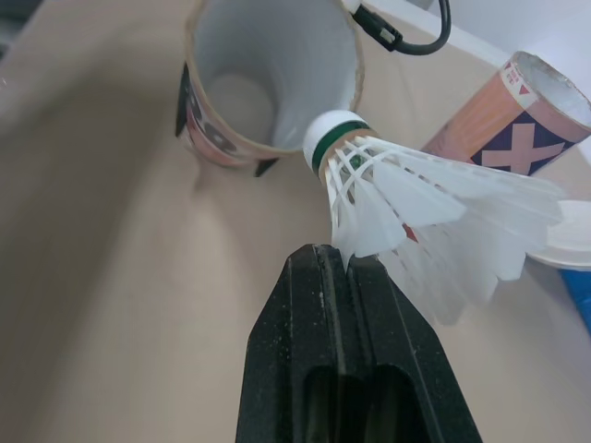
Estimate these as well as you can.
<question>Could you work out the distance between the point at (366, 339) and the point at (172, 161) (centimetres)?</question>
<answer>Approx. 21.6 cm</answer>
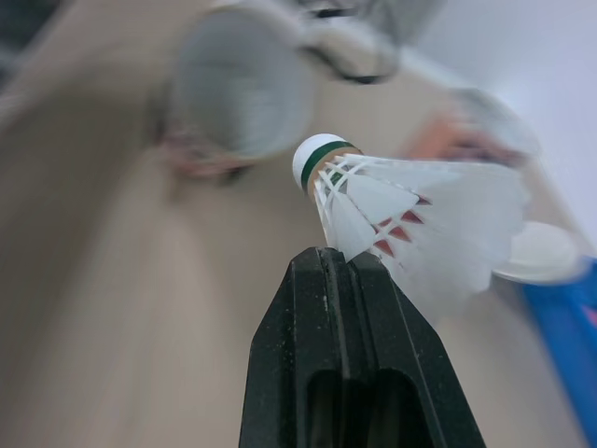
<question>Could you work out the distance between the point at (325, 199) and the point at (432, 150) (centimetres)?</question>
<answer>Approx. 18.3 cm</answer>
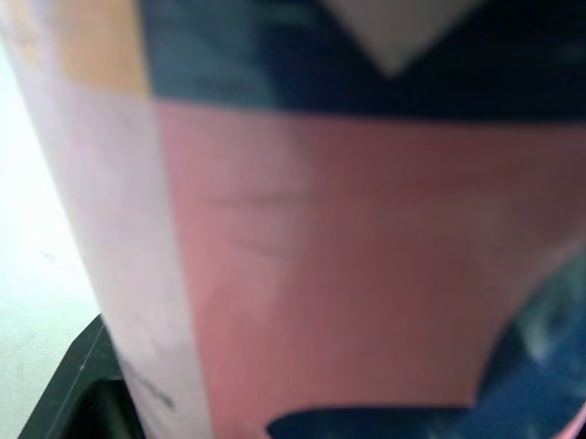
<question>Could you work out the distance between the point at (211, 42) and the point at (83, 396) (centimetres)?</question>
<answer>Approx. 5.7 cm</answer>
